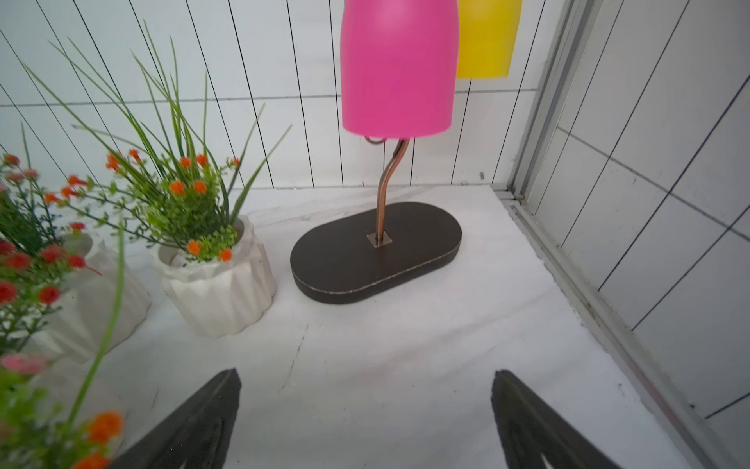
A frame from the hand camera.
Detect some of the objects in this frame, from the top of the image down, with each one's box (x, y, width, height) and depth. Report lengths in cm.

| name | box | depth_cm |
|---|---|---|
| pink lamp | [291, 0, 170, 303] | 15.4 |
| potted plant | [29, 24, 262, 313] | 16.4 |

